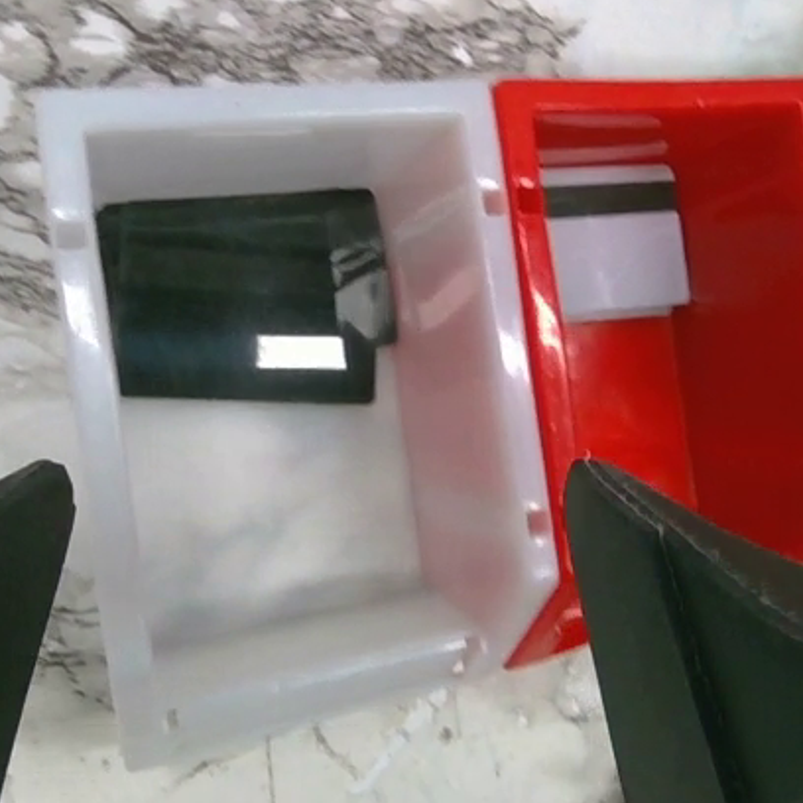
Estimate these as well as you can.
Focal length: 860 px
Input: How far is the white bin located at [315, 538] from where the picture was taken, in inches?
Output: 11.6
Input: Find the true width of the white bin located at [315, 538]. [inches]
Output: 4.7
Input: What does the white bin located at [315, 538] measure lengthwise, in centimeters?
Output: 17.7
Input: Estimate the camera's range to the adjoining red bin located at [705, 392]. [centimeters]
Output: 33.4
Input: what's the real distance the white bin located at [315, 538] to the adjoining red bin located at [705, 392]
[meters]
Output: 0.163
